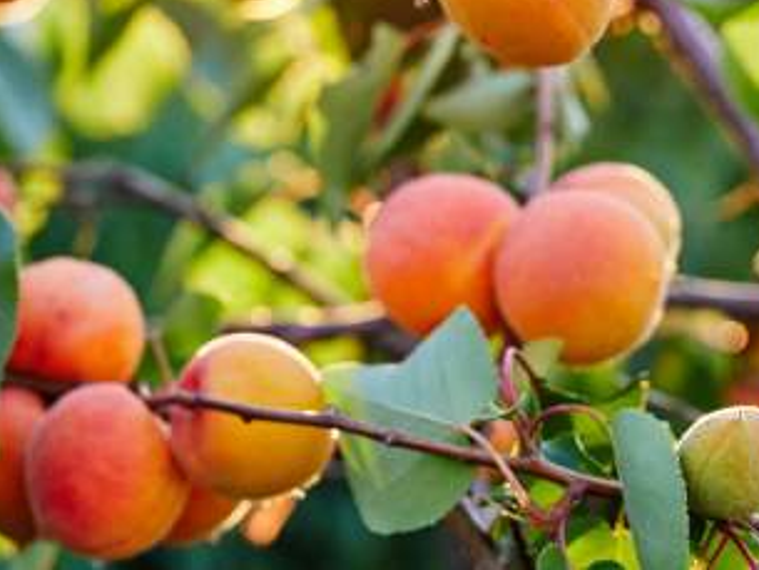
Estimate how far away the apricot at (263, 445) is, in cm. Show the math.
Edges: (248, 332), (248, 501)
Actual size ≈ 4.2 cm
Size in pixels = 501 - 332 = 169 px
Focal length ≈ 3830 px
Distance from the camera = focal length · actual size / size in pixels = 3830 · 4.2 / 169 = 95.2 cm
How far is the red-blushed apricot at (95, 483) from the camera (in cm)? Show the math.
Edges: (105, 383), (105, 561)
Actual size ≈ 4.5 cm
Size in pixels = 561 - 383 = 178 px
Distance from the camera = focal length · actual size / size in pixels = 3830 · 4.5 / 178 = 96.8 cm
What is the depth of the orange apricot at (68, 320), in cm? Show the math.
Edges: (15, 322), (145, 322)
Actual size ≈ 3.5 cm
Size in pixels = 145 - 15 = 130 px
Distance from the camera = focal length · actual size / size in pixels = 3830 · 3.5 / 130 = 103.1 cm
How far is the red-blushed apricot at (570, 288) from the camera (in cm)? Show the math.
Edges: (491, 275), (671, 275)
Actual size ≈ 4.7 cm
Size in pixels = 671 - 491 = 180 px
Distance from the camera = focal length · actual size / size in pixels = 3830 · 4.7 / 180 = 100.0 cm
